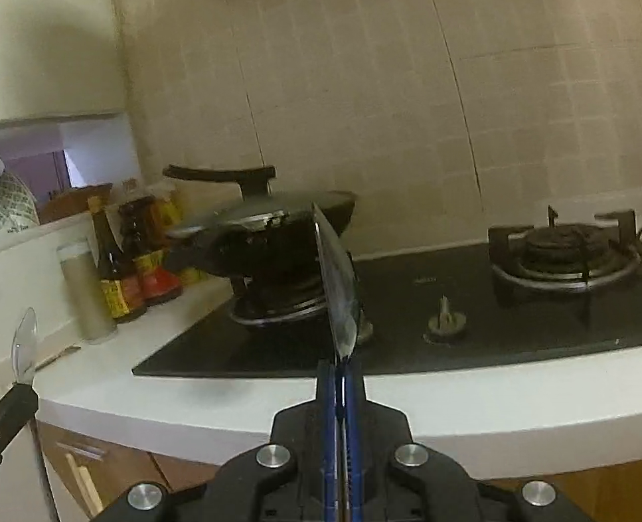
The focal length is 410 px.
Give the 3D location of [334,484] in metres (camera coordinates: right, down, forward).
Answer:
(0.002, 0.045, 0.074)

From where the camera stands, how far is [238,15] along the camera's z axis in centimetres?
82.2

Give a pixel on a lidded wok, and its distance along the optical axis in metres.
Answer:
[269,224], 0.488 metres

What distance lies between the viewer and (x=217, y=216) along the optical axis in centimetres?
53.3

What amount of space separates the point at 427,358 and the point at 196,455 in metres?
0.252

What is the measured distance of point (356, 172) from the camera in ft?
2.763

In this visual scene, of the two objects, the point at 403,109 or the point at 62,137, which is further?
the point at 62,137

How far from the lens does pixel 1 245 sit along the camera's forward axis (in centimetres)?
62.1

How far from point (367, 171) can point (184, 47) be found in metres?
0.565

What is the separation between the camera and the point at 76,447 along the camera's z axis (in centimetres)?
51.4

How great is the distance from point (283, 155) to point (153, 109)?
1.327 feet

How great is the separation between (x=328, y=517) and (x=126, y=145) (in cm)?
113.5

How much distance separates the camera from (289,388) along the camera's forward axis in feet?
1.281

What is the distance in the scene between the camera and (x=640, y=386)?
0.752 feet

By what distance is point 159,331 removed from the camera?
680mm

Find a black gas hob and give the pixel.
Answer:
(475, 311)

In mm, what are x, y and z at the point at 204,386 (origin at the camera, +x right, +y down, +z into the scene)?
(-132, 140, 434)

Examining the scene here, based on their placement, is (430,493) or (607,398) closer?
(430,493)

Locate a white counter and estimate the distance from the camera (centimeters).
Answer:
(541, 410), 25.3 centimeters

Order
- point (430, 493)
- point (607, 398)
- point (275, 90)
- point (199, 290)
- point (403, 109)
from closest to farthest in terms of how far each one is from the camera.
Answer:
point (430, 493) → point (607, 398) → point (403, 109) → point (275, 90) → point (199, 290)
